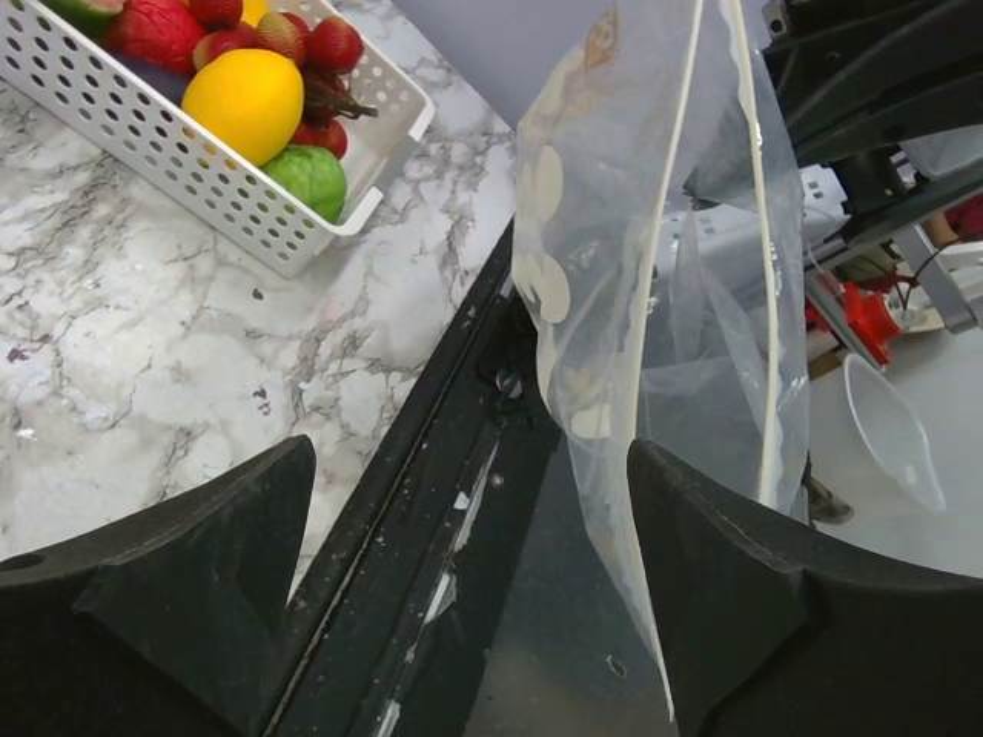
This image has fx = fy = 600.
> Is the white basket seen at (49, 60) to your left, gripper-wise? (yes/no)
yes
> The distance from the gripper fingertips to the yellow lemon seen at (248, 95) is what? Answer in inches. Number only.
13.2
> Tell me whether the food seen at (309, 172) is left or right of the end effector.
left
